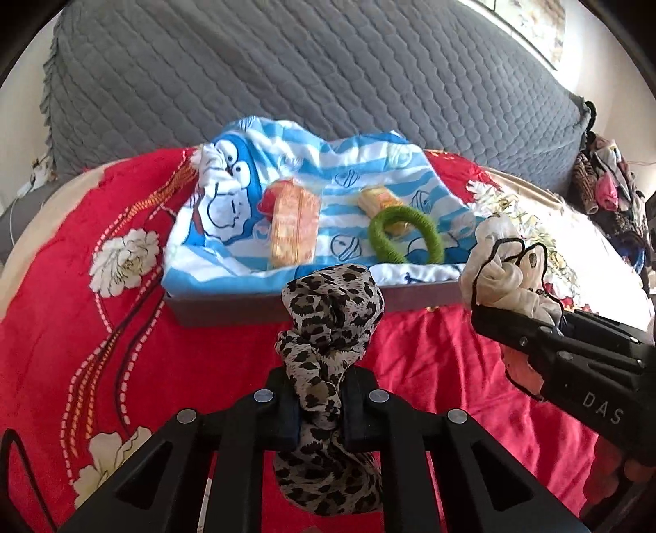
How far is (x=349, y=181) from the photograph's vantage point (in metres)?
0.327

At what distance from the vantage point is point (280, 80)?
0.406 meters

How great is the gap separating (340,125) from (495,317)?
1.801 ft

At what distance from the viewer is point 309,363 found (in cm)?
8.5

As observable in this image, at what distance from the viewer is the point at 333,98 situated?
1.504 ft

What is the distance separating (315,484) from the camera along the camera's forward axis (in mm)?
70

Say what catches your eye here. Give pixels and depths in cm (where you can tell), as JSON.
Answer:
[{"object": "red floral bedspread", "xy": [103, 328]}, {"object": "cream scarf", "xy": [504, 279], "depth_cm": 10.1}, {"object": "blue-striped cartoon towel", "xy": [287, 164], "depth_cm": 30.3}, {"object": "green hair ring", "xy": [406, 236]}, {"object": "snack packet", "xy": [293, 222], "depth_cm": 20.5}, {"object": "smaller yellow packet", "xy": [379, 201], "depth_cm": 27.2}]

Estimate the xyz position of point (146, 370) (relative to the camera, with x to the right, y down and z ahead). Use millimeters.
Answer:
(-134, 67, 148)

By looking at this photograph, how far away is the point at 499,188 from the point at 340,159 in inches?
13.84

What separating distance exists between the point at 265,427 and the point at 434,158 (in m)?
0.542

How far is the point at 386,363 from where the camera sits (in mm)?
176

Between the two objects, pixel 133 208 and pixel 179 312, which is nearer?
pixel 179 312

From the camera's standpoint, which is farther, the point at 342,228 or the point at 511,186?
the point at 511,186

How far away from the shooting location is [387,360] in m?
0.178

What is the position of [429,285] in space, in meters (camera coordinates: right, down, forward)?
(0.082, 0.003, 0.187)

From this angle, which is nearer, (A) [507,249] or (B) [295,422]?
(B) [295,422]

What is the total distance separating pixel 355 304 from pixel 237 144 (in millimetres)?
265

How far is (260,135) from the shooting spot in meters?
0.265
